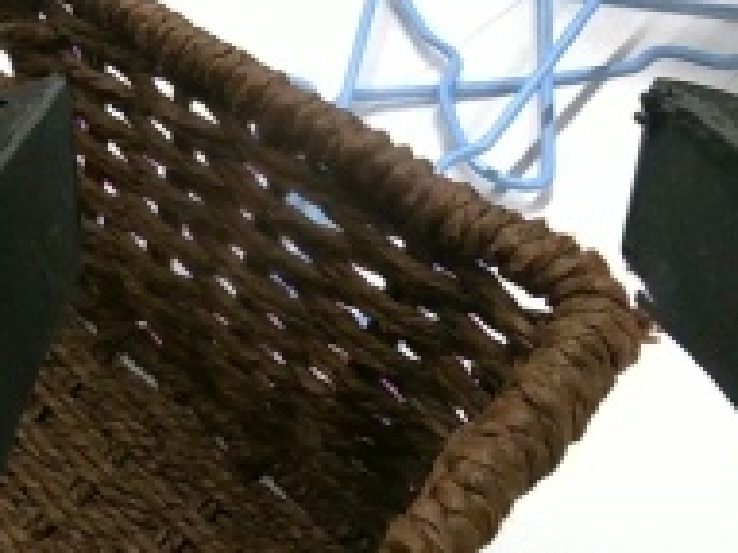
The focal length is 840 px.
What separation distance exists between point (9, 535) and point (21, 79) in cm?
10.9

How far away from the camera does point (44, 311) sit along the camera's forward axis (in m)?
0.097

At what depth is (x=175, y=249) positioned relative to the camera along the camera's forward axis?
18.1 cm

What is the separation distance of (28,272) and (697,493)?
0.645 feet

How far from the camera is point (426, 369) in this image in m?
0.147

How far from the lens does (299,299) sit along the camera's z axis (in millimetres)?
161

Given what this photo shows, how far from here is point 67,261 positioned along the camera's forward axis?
10.5cm

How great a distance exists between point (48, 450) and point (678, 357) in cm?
18.0

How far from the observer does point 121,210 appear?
0.622 ft

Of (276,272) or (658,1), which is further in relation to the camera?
(658,1)

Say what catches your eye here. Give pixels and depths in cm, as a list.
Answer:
- basket [295,110]: 13.5 cm

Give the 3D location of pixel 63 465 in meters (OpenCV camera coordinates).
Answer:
(-0.077, 0.048, 0.210)

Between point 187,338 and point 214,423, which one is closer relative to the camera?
point 187,338

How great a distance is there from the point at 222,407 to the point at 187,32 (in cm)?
10.7

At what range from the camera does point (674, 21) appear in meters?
0.372

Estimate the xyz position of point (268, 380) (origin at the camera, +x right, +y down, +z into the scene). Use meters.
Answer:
(-0.023, 0.023, 0.187)

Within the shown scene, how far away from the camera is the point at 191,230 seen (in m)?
0.174

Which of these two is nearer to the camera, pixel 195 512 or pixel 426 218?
pixel 426 218
